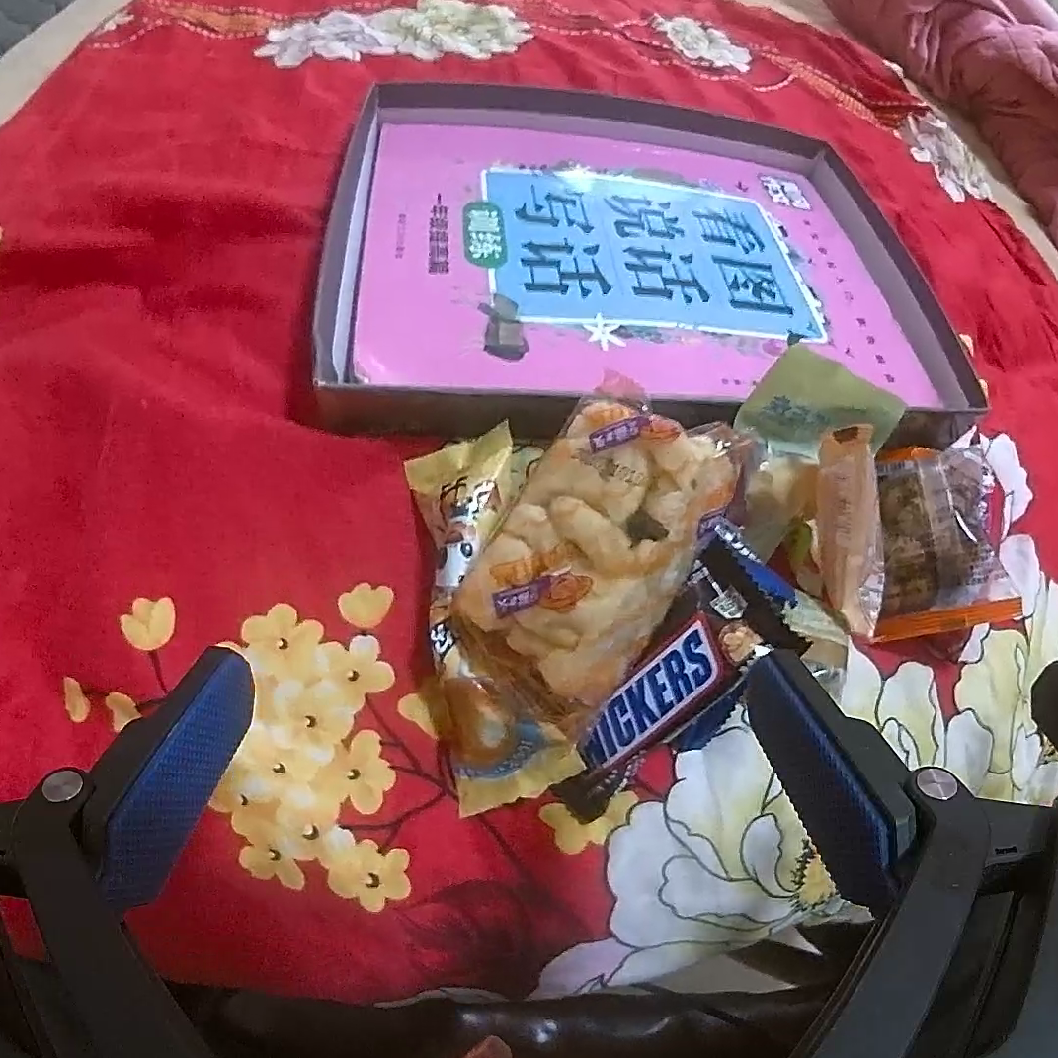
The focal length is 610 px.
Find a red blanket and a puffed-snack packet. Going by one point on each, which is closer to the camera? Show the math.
Red blanket: at (60, 470), depth ≈ 18.1 cm
Puffed-snack packet: at (581, 569), depth ≈ 15.2 cm
Depths: 15.2 < 18.1
Answer: puffed-snack packet
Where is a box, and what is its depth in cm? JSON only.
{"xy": [521, 248], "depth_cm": 26.9}
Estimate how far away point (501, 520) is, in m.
0.171
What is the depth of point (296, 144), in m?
0.282
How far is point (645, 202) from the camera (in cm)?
29.9
